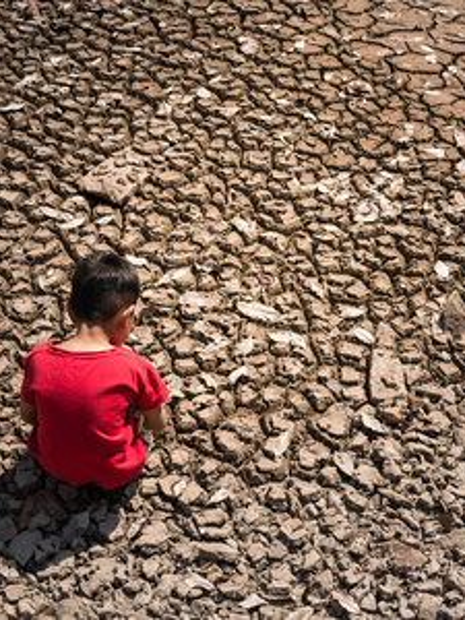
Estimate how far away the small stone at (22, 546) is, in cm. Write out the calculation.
Opposite edges: (37, 530), (20, 564)
Real span ≈ 11.9 cm
Span in pixels = √((37 - 20)² + (564 - 530)²) = 38 px
Focal length ≈ 670 px
Depth = focal length × real span / span in pixels = 670 × 11.9 / 38 = 209.8 cm
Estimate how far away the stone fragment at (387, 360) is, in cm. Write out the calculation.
Opposite edges: (379, 323), (390, 404)
Real span ≈ 30.8 cm
Span in pixels = √((390 - 379)² + (404 - 323)²) = 82 px
Depth = focal length × real span / span in pixels = 670 × 30.8 / 82 = 251.7 cm
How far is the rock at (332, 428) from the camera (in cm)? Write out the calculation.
Opposite edges: (308, 425), (351, 425)
Real span ≈ 15.3 cm
Span in pixels = 351 - 308 = 43 px
Depth = focal length × real span / span in pixels = 670 × 15.3 / 43 = 238.4 cm
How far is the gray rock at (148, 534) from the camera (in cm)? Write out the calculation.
Opposite edges: (136, 538), (168, 537)
Real span ≈ 10.1 cm
Span in pixels = √((168 - 136)² + (538 - 537)²) = 32 px
Depth = focal length × real span / span in pixels = 670 × 10.1 / 32 = 211.5 cm
